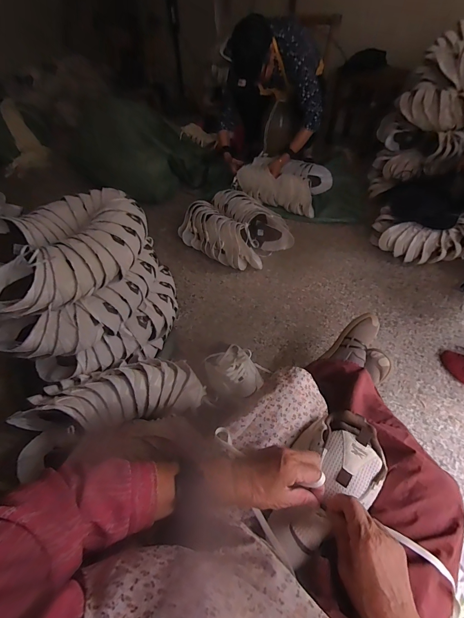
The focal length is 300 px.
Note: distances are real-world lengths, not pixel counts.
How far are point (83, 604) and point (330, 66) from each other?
2.47 metres

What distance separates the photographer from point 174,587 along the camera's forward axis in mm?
260

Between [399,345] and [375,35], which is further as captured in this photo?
[375,35]

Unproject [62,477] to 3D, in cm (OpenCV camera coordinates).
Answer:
(-18.4, 18.4, 33.1)

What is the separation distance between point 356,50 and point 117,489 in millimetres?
2488

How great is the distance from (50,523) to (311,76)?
183.8 cm

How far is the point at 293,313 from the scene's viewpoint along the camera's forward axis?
1157 millimetres

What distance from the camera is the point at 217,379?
907 mm

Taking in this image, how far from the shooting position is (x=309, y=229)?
150.8 cm

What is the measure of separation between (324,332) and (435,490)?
27.72 inches

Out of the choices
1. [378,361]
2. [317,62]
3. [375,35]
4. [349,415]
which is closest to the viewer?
[349,415]

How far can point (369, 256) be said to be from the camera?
4.456 feet

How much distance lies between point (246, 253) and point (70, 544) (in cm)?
113.1

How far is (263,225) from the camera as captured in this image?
137.8 cm

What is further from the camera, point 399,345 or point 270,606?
point 399,345

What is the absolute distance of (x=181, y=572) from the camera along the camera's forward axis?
0.28 m

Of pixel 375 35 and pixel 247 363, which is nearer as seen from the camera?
pixel 247 363

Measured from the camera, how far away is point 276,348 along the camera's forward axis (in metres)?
1.06

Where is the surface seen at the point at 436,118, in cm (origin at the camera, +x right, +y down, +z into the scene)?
(90.2, -84.2, 134.0)

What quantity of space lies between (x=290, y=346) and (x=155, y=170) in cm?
118.4

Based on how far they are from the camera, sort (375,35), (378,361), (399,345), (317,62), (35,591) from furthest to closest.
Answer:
(375,35), (317,62), (399,345), (378,361), (35,591)

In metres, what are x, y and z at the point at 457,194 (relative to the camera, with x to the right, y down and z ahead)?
(1.001, -0.507, 1.350)

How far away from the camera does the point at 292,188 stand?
152.0cm
